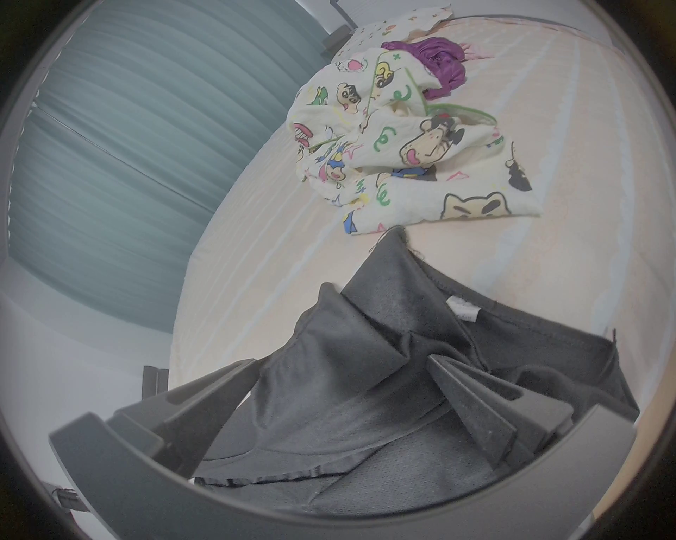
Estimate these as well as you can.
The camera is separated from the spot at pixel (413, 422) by 7.2 centimetres.
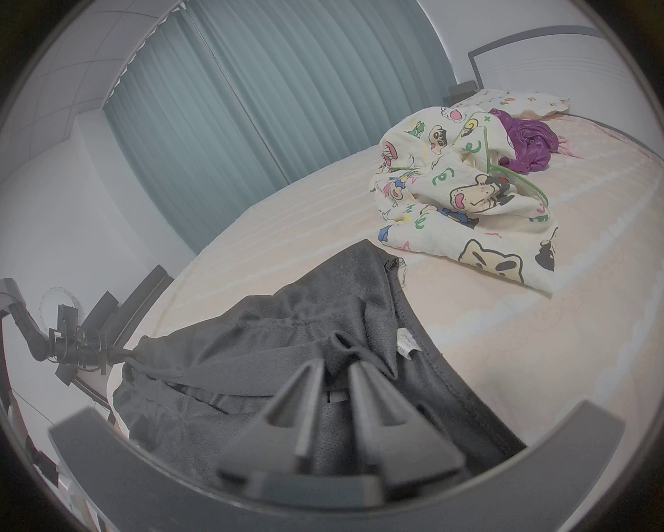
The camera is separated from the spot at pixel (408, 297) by 12.8 centimetres.
